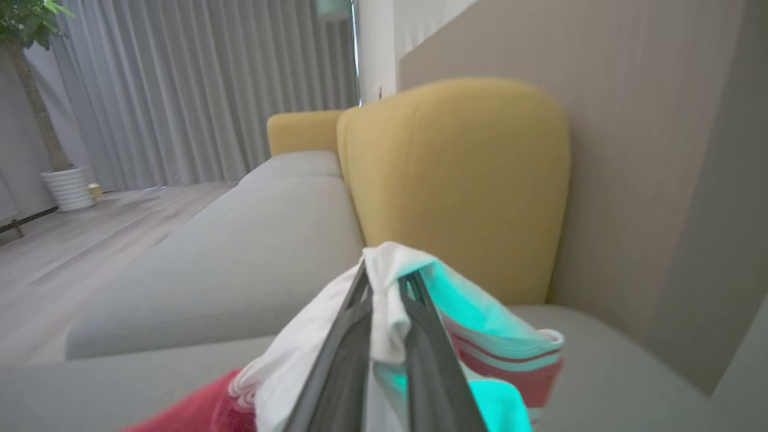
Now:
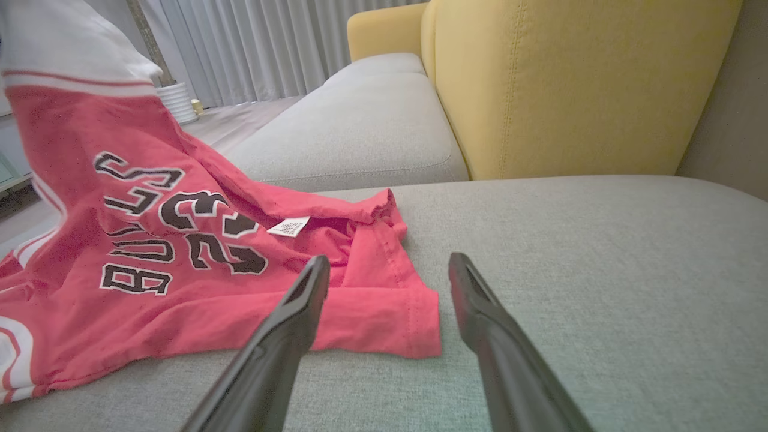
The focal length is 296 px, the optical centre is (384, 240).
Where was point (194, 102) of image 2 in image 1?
[92, 186]
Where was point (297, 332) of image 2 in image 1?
on the gripper
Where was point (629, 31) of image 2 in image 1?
[491, 195]
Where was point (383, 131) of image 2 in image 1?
[293, 255]
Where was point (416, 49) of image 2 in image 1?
[334, 149]
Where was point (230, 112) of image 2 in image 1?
[134, 198]
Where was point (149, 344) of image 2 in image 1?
out of view
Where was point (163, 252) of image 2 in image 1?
out of view
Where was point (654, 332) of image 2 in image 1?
out of view
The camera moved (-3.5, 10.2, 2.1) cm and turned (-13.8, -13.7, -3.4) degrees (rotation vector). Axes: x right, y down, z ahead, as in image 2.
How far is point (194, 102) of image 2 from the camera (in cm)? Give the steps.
In image 1: (92, 186)
Lens distortion: too large to triangulate
Estimated depth ≈ 311.0 cm
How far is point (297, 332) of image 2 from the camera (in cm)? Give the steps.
In image 1: it moves with the camera, so can't triangulate
Estimated depth ≈ 7.9 cm
